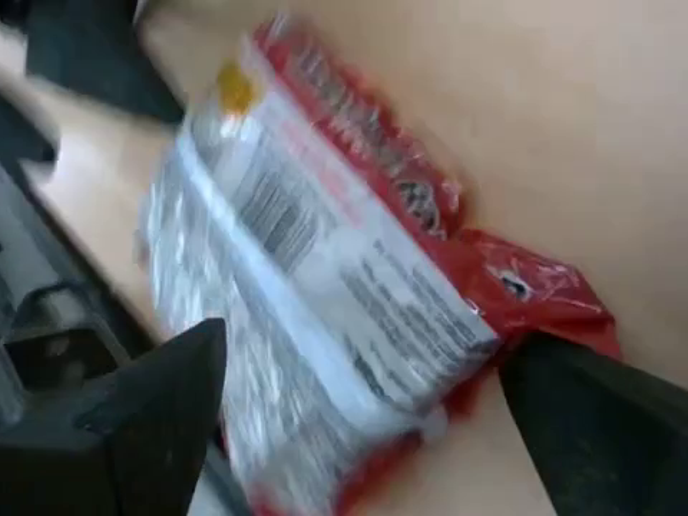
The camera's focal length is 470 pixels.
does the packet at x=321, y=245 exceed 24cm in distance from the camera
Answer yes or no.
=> No.
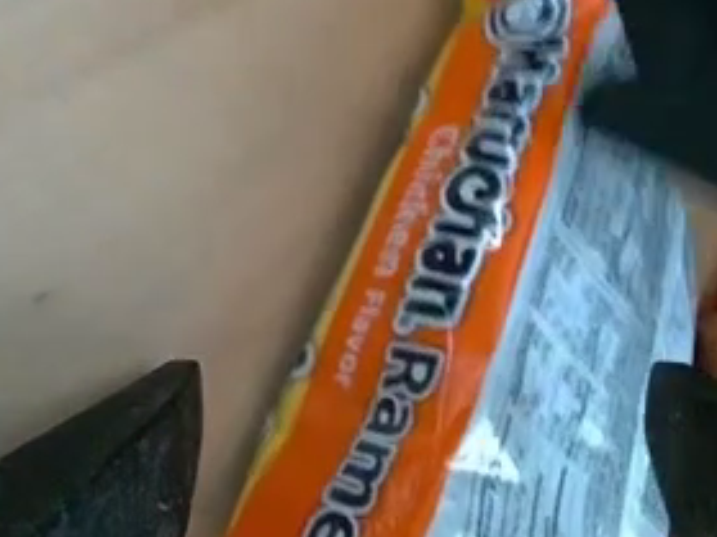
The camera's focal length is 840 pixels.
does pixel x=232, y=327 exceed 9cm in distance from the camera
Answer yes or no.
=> Yes.
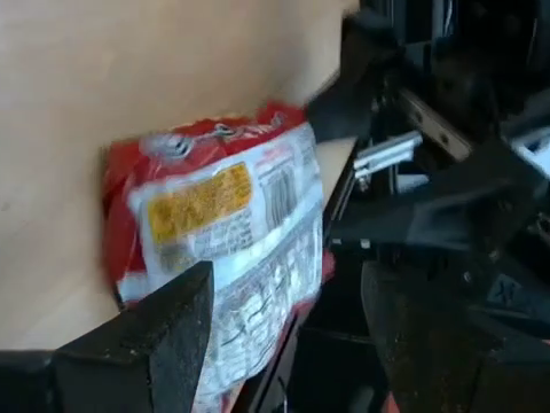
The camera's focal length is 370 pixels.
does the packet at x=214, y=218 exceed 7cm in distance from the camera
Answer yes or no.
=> Yes.
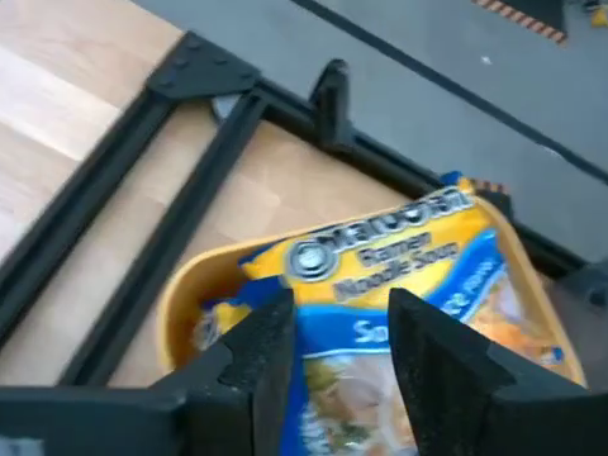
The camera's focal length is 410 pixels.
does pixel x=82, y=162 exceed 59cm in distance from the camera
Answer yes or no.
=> No.
